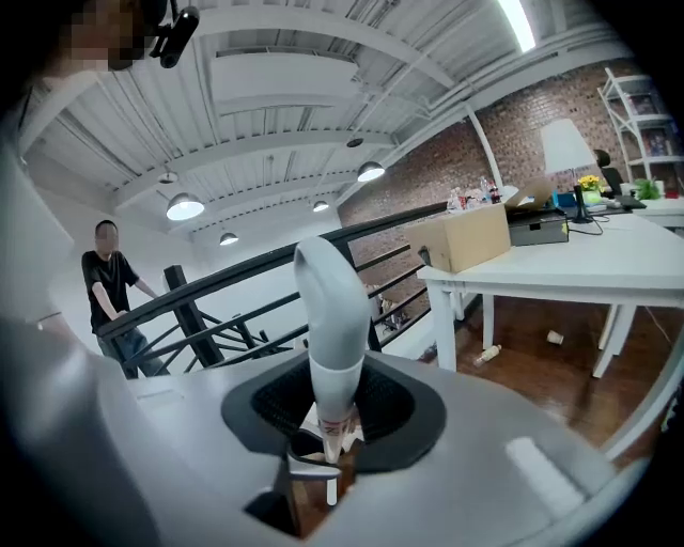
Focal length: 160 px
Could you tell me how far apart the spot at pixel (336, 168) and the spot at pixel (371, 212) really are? The distance is about 1.74 m.
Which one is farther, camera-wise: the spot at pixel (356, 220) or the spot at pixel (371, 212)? The more distant is the spot at pixel (356, 220).
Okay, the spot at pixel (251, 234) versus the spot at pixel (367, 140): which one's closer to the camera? The spot at pixel (367, 140) is nearer.
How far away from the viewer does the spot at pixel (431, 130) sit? 2.33 m.
